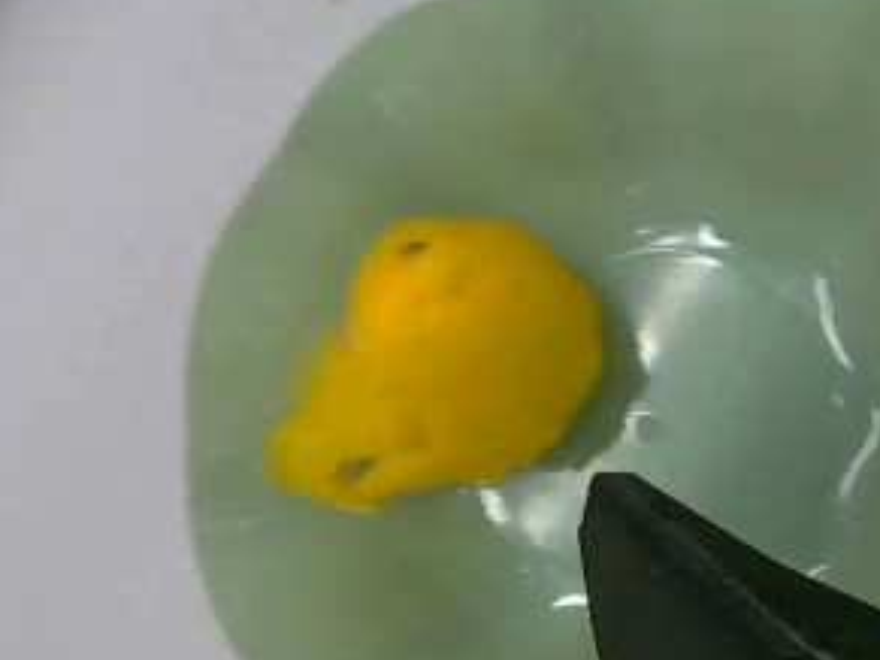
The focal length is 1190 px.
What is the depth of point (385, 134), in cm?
31.0
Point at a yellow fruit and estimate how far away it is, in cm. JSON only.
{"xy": [464, 364], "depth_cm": 28.8}
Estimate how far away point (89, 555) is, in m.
0.405
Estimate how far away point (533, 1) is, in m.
0.284
